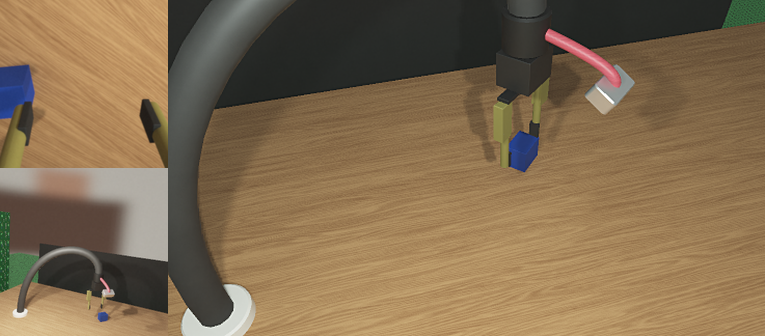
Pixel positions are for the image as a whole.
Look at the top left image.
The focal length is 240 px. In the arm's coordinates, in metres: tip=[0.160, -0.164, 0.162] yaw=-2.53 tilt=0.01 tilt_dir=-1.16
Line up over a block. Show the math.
Block: pixel (1, 91)
Spot straight below the gripper: (80, 45)
Offset right in the image ≈ -0.079 m
Offset up in the image ≈ -0.027 m
Image right, in the arm's axes = (cos(yaw), sin(yaw)) = (cos(-2.53), sin(-2.53)) = (-0.819, -0.574)
Image up, in the arm's axes = (-sin(yaw), cos(yaw)) = (0.574, -0.819)
Move = offset right × image right + offset up × image up = -0.079 × (-0.819, -0.574) + (-0.027) × (0.574, -0.819) = (0.049, 0.067) m
New position = tip + move = (0.160, -0.164) + (0.049, 0.067) = (0.209, -0.097) m
Length of the move = √(0.049² + 0.067²) = 0.083 m
Lined up before the move (within 0.02 m)? 0.083 ≥ 0.02, so no
